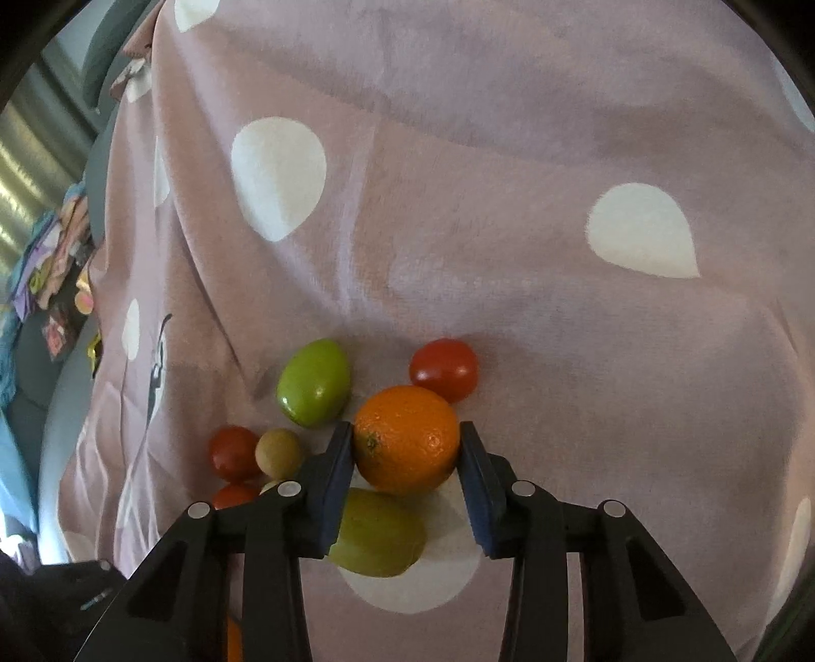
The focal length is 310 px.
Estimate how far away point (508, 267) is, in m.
0.13
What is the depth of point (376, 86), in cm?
12.0
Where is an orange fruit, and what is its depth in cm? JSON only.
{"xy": [406, 431], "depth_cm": 10.1}
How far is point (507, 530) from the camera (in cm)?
6.6
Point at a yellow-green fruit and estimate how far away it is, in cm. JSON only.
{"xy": [383, 536], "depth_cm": 9.3}
